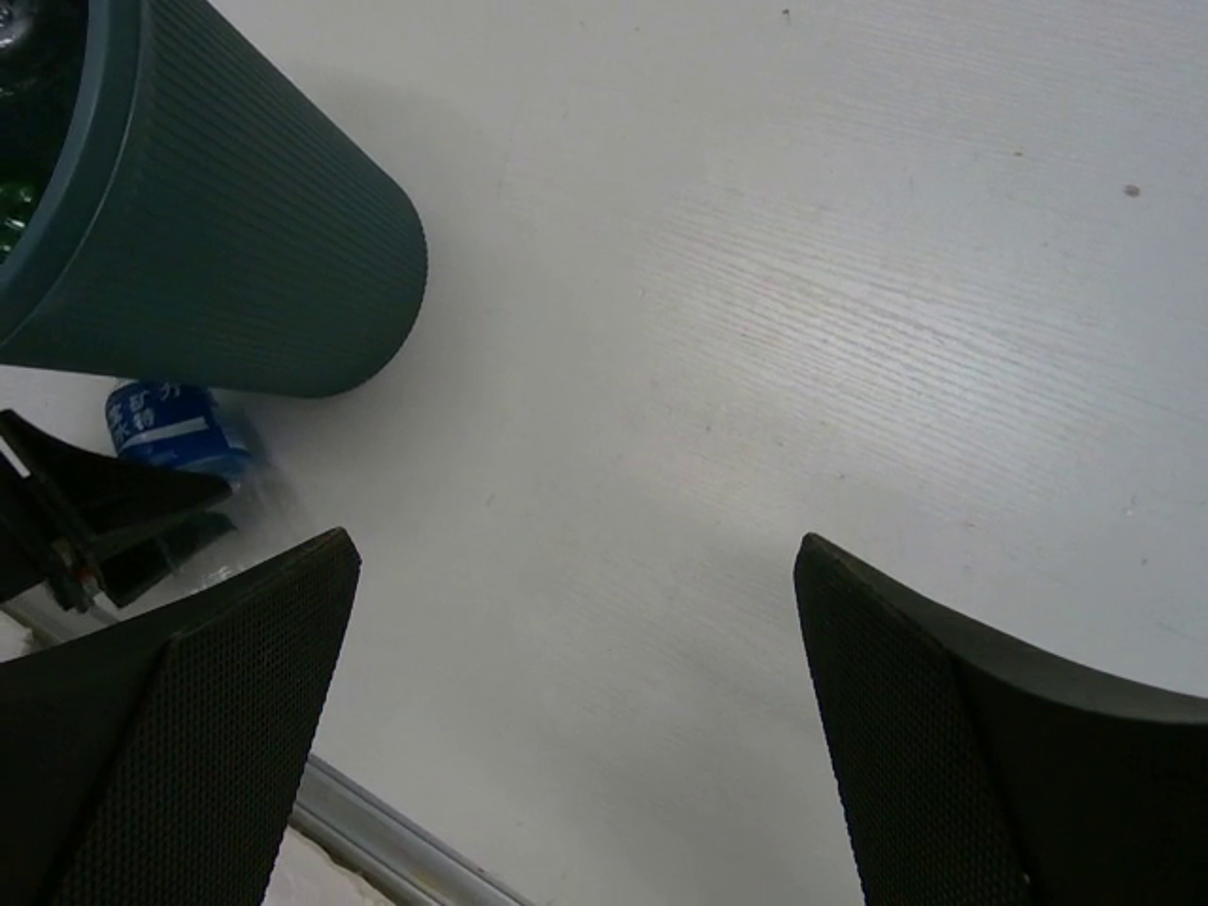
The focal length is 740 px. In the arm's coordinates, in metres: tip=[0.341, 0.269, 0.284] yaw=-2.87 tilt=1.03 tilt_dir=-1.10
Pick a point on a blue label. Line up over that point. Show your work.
Blue label: pixel (174, 425)
Spot straight below the gripper: (751, 545)
Gap right in the picture ≈ -0.343 m
Gap up in the picture ≈ 0.072 m
Picture right, in the arm's axes = (cos(yaw), sin(yaw)) = (cos(-2.87), sin(-2.87)) = (-0.963, -0.268)
Picture up, in the arm's axes = (-sin(yaw), cos(yaw)) = (0.268, -0.963)
Move = gap right · picture right + gap up · picture up = -0.343 · (-0.963, -0.268) + 0.072 · (0.268, -0.963) = (0.350, 0.023) m
New position = tip + move = (0.341, 0.269) + (0.350, 0.023) = (0.691, 0.292) m
Distance to move = √(0.350² + 0.023²) = 0.351 m
Lined up before the move (within 0.02 m)? 0.351 ≥ 0.02, so no
